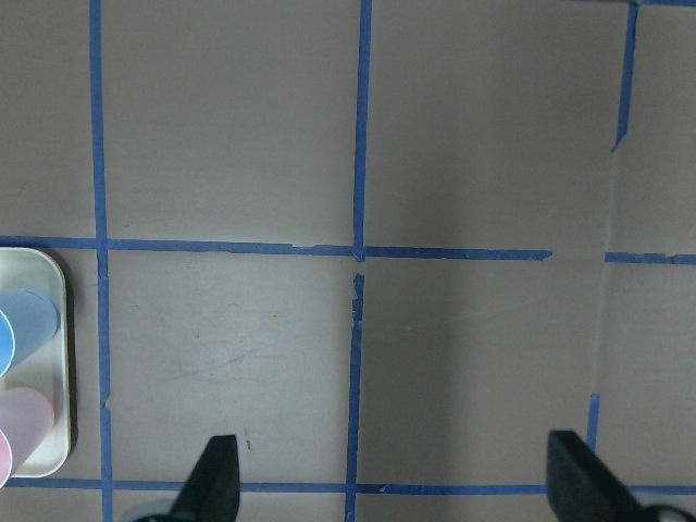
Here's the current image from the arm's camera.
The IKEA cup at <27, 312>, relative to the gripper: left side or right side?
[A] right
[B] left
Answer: [B]
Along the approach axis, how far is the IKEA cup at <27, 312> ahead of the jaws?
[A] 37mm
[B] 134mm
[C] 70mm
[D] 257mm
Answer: [D]
